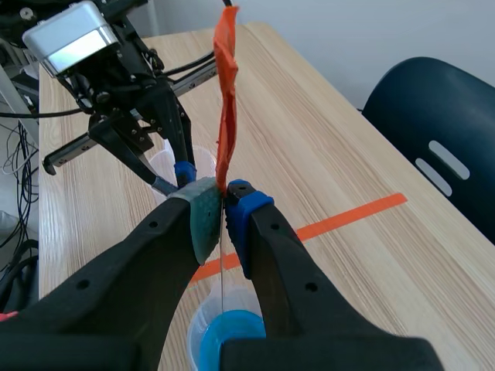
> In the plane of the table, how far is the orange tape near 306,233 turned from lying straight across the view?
22°
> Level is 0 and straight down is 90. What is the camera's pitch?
51°
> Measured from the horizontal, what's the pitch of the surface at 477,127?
61°
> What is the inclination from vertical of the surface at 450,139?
9°
